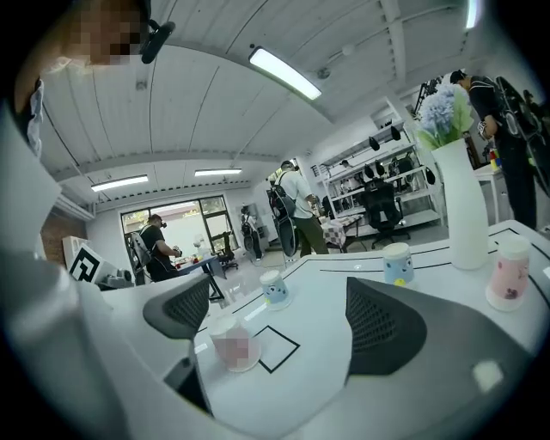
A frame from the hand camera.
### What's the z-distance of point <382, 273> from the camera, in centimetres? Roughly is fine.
About 25 centimetres

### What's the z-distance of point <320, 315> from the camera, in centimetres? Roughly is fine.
About 22 centimetres

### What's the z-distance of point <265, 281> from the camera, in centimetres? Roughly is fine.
About 30 centimetres

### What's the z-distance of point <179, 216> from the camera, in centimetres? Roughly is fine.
About 374 centimetres

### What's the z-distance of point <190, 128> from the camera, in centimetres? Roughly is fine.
About 173 centimetres

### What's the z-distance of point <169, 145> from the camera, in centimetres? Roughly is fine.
About 184 centimetres

